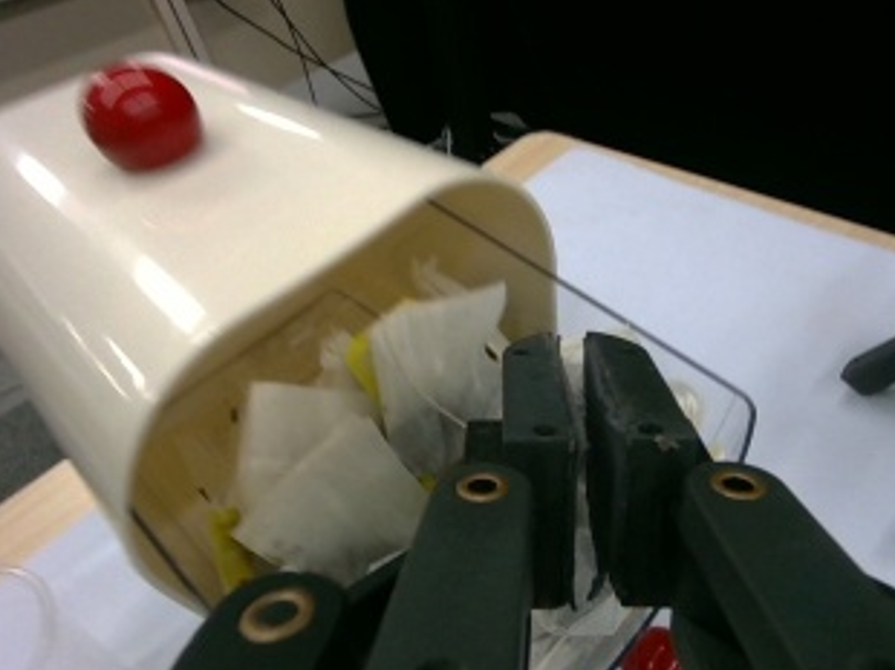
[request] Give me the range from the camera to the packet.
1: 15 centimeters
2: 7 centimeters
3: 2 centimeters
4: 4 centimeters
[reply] 1: 15 centimeters
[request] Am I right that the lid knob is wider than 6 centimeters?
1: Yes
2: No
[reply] 2: No
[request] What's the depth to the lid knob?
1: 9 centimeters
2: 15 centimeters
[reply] 2: 15 centimeters
